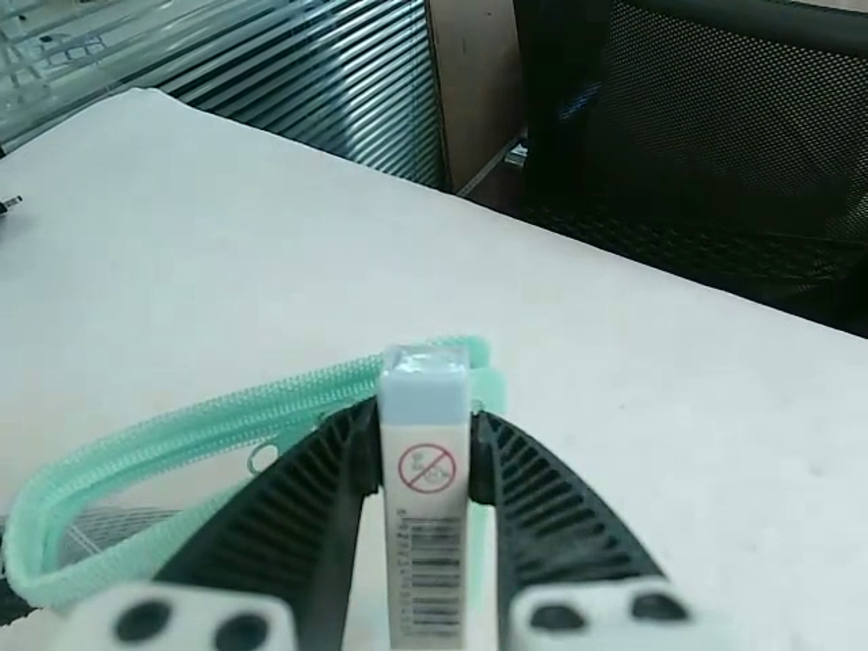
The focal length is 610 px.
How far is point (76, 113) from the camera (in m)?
0.703
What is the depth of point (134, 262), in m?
0.495
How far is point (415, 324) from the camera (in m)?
0.450
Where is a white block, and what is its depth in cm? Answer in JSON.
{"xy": [427, 495], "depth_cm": 12.8}
